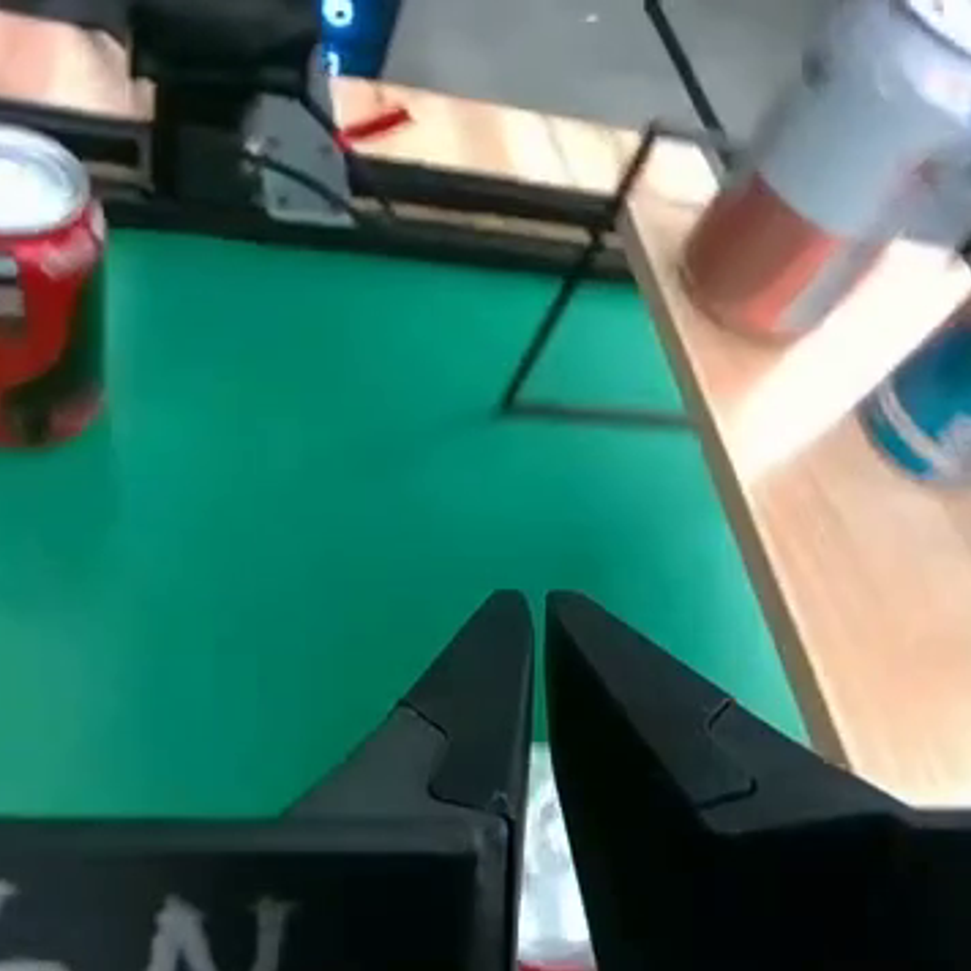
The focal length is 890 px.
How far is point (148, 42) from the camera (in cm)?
40.7
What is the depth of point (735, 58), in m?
2.828
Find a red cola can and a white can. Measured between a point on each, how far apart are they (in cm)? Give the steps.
Red cola can: at (4, 214), depth ≈ 29.8 cm
White can: at (901, 99), depth ≈ 26.5 cm
Gap across the image ≈ 28.9 cm
Depth gap = 29.8 - 26.5 = 3.3 cm
Distance = sqrt(gap across the image^2 + depth gap^2) = sqrt(28.9^2 + 3.3^2) = 29.1 cm
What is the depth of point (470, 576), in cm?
42.1
